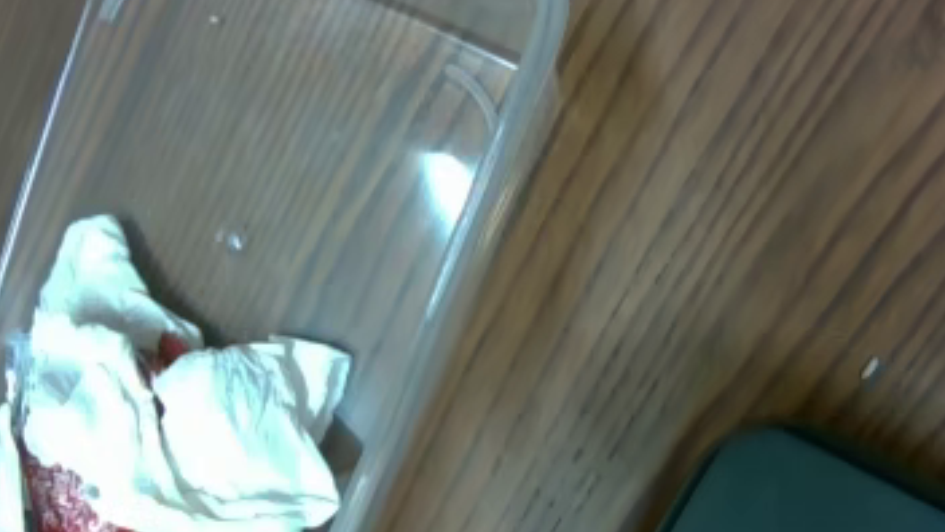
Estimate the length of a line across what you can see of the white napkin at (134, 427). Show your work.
Physical size ≈ 9.8 cm
Edges: (31, 367), (306, 529)
Size in the image = sqrt((306 - 31)^2 + (529 - 367)^2) = 319 px
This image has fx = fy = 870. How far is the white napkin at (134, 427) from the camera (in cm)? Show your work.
Depth = focal length * physical size / size in the image = 870 * 9.8 / 319 = 26.7 cm
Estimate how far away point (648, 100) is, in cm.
24.6
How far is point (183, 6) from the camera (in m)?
0.281
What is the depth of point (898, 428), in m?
0.239
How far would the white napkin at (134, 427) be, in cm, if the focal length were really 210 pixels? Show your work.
Depth = focal length * physical size / size in the image = 210 * 9.8 / 319 = 6.5 cm
